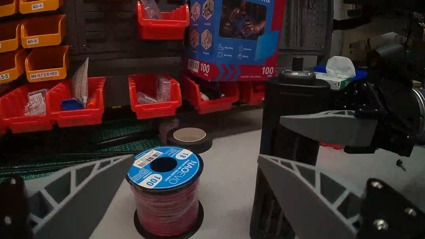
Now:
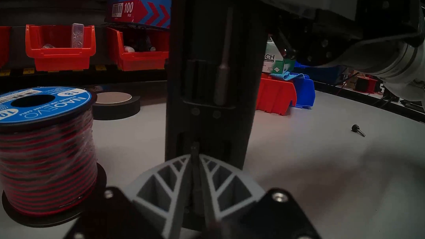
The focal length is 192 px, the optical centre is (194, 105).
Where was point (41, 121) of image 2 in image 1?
[181, 187]
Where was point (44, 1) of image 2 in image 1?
[129, 53]
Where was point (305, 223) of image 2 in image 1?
on the gripper
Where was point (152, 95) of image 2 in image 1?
[218, 126]
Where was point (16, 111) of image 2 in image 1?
[161, 177]
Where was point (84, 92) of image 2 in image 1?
[191, 153]
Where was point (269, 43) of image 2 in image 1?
[325, 79]
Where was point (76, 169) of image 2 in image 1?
[192, 207]
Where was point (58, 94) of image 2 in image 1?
[176, 157]
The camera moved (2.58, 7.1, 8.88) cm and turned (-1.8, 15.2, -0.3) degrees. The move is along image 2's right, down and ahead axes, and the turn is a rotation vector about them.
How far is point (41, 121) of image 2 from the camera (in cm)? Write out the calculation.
Match in image 1: (181, 187)
Lens distortion: too large to triangulate
Depth by eye: about 10.5 cm
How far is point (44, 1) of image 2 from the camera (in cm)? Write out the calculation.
Match in image 1: (129, 53)
Lens distortion: too large to triangulate
Depth by eye: about 35.8 cm
